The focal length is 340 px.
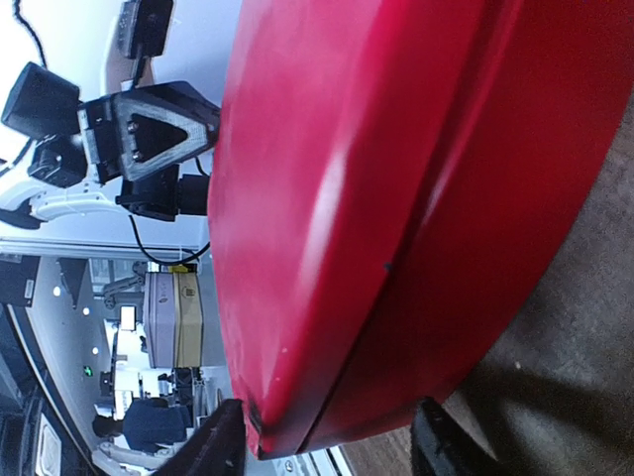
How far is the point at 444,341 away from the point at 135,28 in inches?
9.97

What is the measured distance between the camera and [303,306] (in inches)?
2.17

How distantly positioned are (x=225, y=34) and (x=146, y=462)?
0.99 metres

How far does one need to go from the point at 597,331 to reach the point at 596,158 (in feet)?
0.14

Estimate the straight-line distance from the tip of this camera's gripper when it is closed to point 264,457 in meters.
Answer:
0.02

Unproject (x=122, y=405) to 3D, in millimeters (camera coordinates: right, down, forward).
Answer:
(-2012, 1702, 2678)

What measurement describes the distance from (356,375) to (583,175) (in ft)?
0.23

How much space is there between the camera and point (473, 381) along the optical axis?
0.10m

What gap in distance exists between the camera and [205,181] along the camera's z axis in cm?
47.5

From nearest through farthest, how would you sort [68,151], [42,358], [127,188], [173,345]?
[68,151]
[127,188]
[173,345]
[42,358]

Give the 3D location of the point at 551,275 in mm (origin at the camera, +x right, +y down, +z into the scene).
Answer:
(61, 10, 75)

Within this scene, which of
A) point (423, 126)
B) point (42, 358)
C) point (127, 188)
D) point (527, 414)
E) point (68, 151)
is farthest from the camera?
point (42, 358)

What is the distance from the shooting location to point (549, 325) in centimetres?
7.4

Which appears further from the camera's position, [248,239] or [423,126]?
[248,239]

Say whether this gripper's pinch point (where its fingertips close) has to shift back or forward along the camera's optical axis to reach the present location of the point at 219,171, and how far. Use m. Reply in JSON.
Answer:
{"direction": "forward", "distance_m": 0.077}

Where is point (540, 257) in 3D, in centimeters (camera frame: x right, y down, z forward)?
(5.4, 0.5, 7.0)

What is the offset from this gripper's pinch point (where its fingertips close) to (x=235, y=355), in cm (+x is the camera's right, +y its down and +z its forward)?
(-3.1, -1.5, 1.3)

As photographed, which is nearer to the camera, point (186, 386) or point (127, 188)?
point (127, 188)

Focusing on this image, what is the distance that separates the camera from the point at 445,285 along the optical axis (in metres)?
0.06

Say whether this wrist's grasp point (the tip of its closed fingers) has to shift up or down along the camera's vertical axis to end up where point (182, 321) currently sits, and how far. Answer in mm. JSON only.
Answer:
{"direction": "down", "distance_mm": 127}

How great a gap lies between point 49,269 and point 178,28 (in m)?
4.31

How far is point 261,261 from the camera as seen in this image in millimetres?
79

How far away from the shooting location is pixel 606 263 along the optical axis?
0.06m

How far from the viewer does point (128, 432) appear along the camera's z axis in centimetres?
186.5

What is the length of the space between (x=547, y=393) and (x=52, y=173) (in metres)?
0.40

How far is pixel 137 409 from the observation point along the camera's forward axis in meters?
2.08
